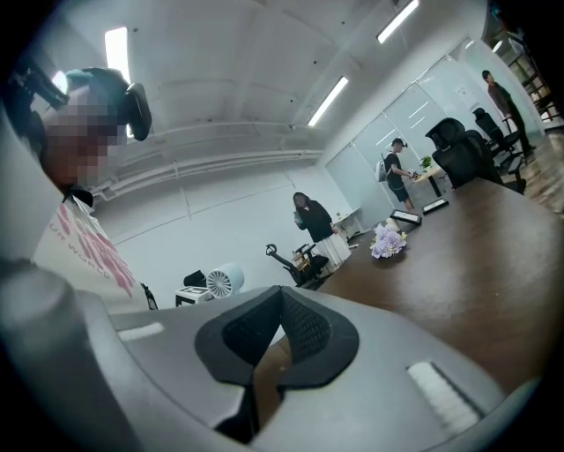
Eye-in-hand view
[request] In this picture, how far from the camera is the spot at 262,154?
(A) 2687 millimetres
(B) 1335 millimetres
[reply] (A) 2687 millimetres
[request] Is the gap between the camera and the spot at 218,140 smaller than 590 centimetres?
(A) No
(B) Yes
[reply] (B) Yes
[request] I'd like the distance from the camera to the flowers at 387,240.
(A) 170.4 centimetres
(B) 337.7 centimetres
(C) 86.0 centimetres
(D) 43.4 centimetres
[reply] (D) 43.4 centimetres
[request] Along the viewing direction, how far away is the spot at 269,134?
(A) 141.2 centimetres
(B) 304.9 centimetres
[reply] (B) 304.9 centimetres
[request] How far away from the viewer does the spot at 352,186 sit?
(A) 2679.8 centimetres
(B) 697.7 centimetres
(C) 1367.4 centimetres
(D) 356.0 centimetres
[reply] (D) 356.0 centimetres
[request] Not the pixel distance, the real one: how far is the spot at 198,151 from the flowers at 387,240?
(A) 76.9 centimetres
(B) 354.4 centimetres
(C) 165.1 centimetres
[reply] (B) 354.4 centimetres
